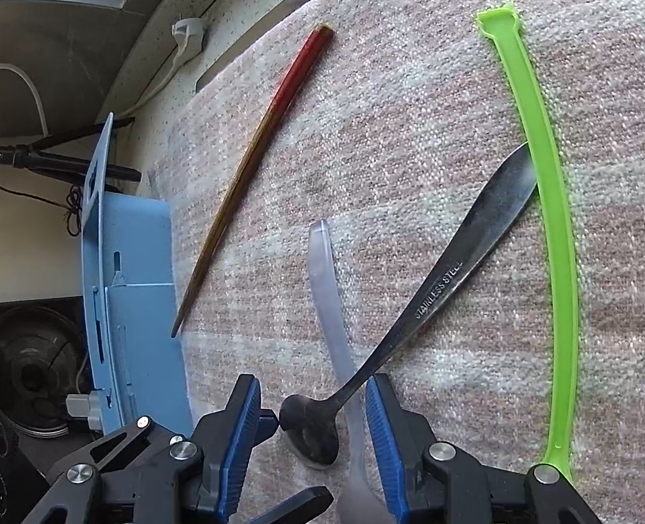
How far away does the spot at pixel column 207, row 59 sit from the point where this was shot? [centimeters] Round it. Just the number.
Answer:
28
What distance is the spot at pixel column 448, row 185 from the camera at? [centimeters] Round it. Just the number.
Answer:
10
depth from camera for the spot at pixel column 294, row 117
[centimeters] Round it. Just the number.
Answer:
15
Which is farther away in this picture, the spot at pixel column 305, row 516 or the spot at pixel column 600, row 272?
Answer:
spot at pixel column 305, row 516
